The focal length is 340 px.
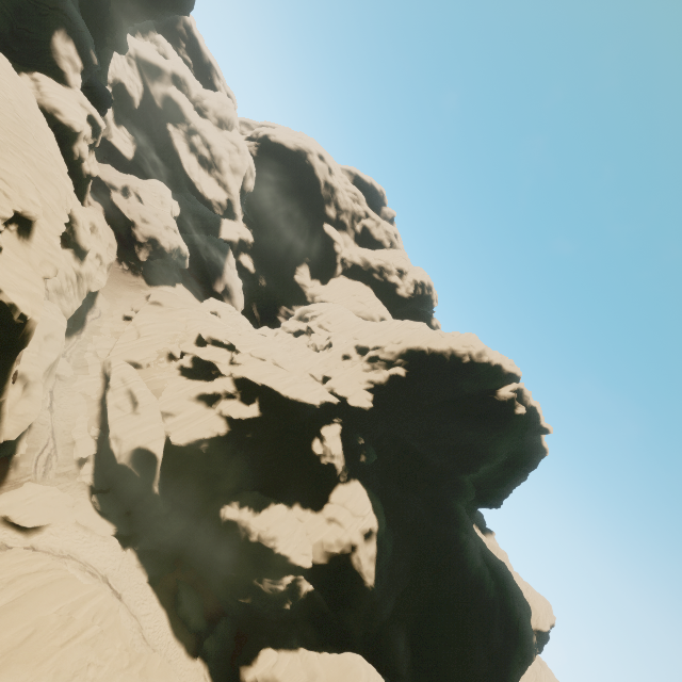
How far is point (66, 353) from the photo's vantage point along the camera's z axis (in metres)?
33.5

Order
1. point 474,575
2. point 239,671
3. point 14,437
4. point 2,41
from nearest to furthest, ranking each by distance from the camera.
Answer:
point 14,437, point 239,671, point 2,41, point 474,575

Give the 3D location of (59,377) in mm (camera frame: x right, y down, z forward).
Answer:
(-26218, 3420, 31719)

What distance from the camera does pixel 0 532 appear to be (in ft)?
70.5

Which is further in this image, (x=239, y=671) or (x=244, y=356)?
(x=244, y=356)

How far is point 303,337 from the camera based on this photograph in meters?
60.5

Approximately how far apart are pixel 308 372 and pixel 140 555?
2423 cm

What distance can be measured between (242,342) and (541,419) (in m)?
41.5

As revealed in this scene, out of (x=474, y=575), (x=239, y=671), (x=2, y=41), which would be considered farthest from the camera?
(x=474, y=575)

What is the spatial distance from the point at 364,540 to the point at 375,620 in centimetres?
965

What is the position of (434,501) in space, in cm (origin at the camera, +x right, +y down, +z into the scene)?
(1307, 2247, 4778)

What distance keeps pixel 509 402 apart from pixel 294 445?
26.3 m

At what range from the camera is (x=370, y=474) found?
41.4 m

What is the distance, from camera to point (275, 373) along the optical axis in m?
38.4

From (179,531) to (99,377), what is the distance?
56.9 feet

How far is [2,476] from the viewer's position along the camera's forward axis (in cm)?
2289

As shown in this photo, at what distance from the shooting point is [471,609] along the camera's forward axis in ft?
139

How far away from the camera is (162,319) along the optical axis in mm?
43969

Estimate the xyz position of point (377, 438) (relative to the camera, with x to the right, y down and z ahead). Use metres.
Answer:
(4.75, 12.59, 44.03)

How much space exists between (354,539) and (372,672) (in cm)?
977

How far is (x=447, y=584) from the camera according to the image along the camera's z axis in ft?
142

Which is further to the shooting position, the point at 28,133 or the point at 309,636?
the point at 309,636

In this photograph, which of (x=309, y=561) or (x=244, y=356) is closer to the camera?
(x=309, y=561)
